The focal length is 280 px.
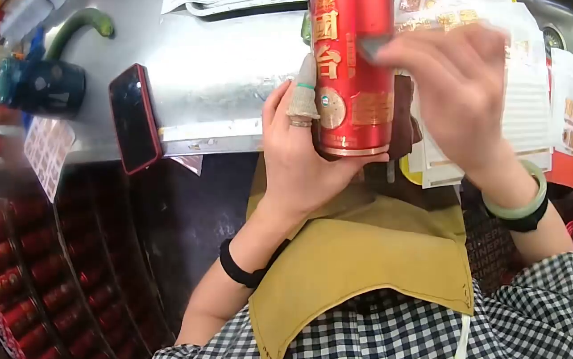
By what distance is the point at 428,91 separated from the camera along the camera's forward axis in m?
0.160

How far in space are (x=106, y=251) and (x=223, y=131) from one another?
956mm

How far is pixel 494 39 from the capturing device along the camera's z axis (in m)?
0.134

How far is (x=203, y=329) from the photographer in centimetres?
29.8

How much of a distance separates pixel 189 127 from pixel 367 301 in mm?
323

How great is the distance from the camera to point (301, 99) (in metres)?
0.240

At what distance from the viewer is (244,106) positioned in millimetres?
367

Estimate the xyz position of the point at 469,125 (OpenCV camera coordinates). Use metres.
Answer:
(0.127, -0.037, 0.159)

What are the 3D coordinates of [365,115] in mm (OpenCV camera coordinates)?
(75, -61, 252)

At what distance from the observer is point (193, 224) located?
1107 millimetres

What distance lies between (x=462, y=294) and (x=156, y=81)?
1.552 ft

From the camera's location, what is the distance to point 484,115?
152mm

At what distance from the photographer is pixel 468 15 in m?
0.289

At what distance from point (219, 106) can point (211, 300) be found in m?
0.259

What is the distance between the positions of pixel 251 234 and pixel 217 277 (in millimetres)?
94

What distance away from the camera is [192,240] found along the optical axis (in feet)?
3.761

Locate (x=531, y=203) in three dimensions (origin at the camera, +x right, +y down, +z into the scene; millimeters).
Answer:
(235, 29, 188)
